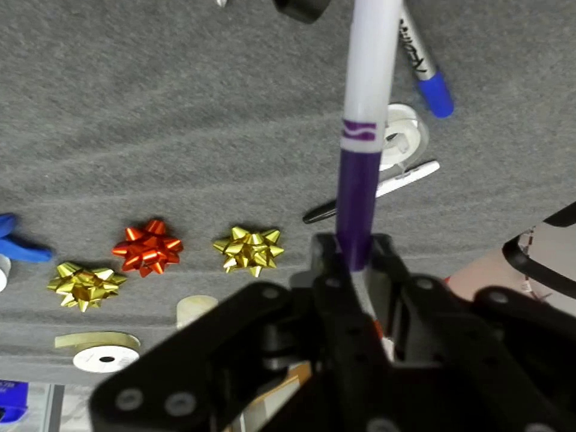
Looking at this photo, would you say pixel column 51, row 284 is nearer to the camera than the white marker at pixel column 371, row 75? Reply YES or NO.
NO
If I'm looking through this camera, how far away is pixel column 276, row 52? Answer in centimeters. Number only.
31.0
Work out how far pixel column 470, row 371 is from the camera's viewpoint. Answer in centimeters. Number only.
8.6
